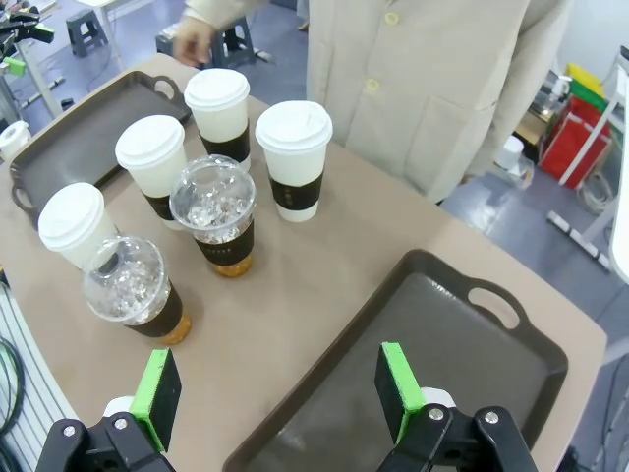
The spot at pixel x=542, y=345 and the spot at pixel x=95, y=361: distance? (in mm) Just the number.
615
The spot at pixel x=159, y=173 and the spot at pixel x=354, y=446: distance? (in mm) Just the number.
395
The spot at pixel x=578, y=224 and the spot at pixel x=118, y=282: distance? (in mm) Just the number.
2317
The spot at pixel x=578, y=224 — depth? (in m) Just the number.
1.750
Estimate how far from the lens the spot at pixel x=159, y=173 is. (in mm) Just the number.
394
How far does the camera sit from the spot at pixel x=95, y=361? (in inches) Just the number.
15.9
